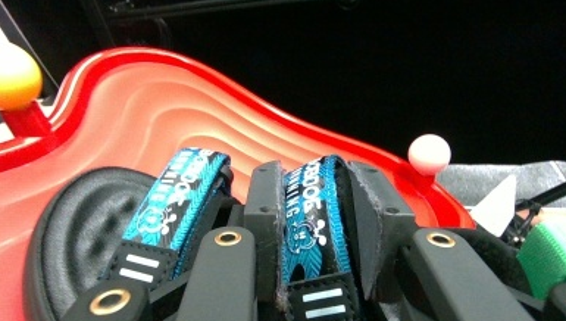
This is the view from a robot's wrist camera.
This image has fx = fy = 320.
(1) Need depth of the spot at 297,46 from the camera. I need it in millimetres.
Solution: 1298 mm
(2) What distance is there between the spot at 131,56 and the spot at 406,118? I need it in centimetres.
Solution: 133.2 cm
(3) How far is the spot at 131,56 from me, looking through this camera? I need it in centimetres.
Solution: 24.6 cm
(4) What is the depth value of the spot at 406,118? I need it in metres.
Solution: 1.398 m
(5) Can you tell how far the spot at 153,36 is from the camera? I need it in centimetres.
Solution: 138.4 cm
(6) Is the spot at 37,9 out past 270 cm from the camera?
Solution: no
